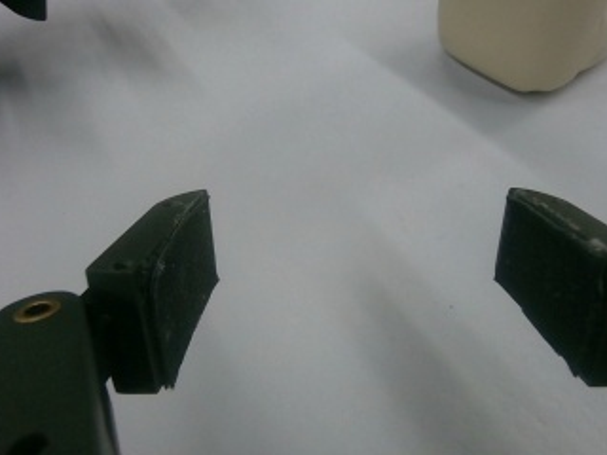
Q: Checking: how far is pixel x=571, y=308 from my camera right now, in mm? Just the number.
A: 76
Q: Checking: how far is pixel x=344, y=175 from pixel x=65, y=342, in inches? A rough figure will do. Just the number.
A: 6
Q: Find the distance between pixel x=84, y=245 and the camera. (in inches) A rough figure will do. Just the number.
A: 9
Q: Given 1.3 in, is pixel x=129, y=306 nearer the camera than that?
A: Nope.
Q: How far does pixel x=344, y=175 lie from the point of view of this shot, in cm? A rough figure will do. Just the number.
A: 20
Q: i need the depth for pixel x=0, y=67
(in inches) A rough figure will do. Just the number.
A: 14
